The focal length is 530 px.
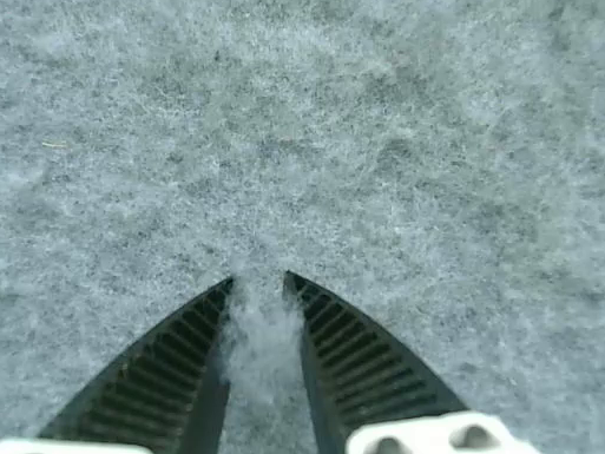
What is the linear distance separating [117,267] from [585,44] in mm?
132

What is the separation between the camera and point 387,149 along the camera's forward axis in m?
0.14

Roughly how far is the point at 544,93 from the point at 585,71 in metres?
0.01

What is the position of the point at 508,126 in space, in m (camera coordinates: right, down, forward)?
(0.052, -0.025, 0.137)

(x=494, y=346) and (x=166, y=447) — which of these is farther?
(x=494, y=346)

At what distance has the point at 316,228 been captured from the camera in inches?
5.34

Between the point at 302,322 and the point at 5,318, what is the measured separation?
78mm

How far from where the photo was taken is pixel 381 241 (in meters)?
0.14

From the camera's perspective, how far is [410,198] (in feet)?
0.45

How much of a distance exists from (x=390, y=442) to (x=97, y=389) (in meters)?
0.05

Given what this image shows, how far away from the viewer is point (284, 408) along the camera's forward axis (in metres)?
0.13

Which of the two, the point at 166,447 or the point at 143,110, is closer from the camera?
the point at 166,447

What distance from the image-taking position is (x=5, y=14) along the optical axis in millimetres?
137

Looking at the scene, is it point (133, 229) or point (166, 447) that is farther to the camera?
point (133, 229)

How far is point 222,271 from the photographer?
135 mm

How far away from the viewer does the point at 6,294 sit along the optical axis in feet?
0.44

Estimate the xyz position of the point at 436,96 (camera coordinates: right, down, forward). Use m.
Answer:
(0.034, -0.033, 0.137)

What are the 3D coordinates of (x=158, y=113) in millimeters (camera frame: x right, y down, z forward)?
(-37, -29, 136)

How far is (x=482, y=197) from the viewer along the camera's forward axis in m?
0.14

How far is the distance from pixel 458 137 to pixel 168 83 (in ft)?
0.25

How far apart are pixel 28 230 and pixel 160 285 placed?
0.04m
